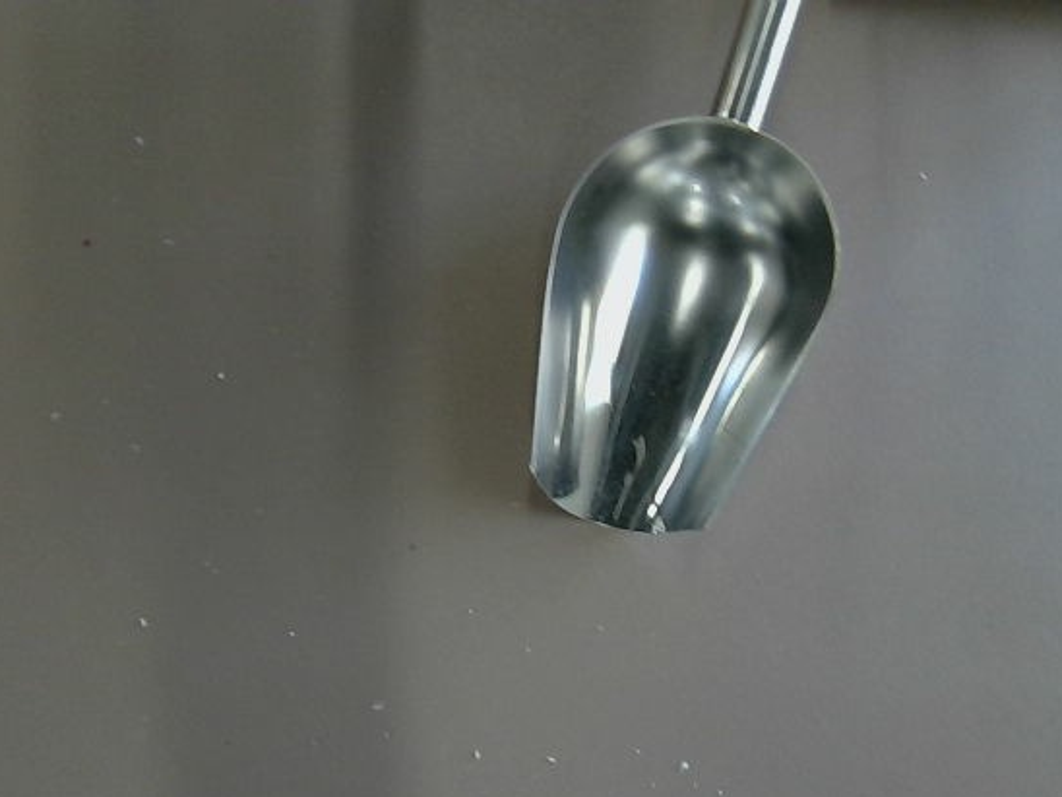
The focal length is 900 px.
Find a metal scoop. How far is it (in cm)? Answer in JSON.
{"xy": [694, 241], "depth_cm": 31.9}
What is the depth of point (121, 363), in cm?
34.1
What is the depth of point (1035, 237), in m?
0.348
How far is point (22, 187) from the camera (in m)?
0.338
